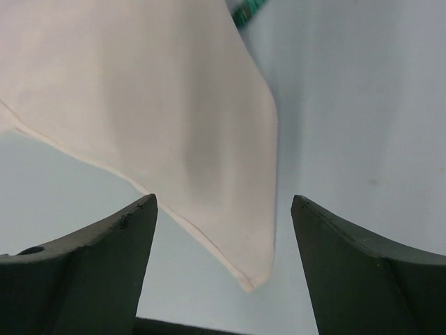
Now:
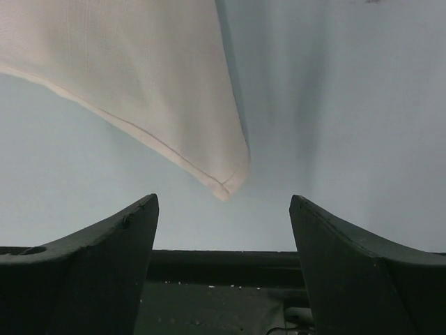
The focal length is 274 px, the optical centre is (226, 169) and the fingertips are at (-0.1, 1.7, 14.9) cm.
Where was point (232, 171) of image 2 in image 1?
[259, 270]
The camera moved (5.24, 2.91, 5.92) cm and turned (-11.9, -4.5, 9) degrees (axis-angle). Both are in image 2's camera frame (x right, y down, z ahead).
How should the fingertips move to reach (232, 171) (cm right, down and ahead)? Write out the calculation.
Match in image 1: (259, 270)
Lens distortion: small
Without the rotation = (259, 270) rotated by (11.9, 4.5, -9) degrees = (289, 203)
Parallax in x = 289 − 232 = 57 px
Pixels from centre = 289 − 226 = 63 px
Depth = (focal length × move right − pixels from centre × move ahead) ÷ parallax = (274 × 5.24 − 63 × 5.92) ÷ 57 = (1435.76 − 372.96) ÷ 57 = 1062.8 ÷ 57 = 18.6 cm
Right of the camera = (x − centre x) × depth ÷ focal length = (232 − 226) × 18.6 ÷ 274 = 0.4 cm
Down from the camera = (y − centre y) × depth ÷ focal length = (171 − 169) × 18.6 ÷ 274 = 0.1 cm
Offset = (right, down, depth) − fingertips = (0.4, 0.1, 18.6) − (-0.1, 1.7, 14.9) = (0.5, -1.6, 3.7) cm
Between the fingers? no
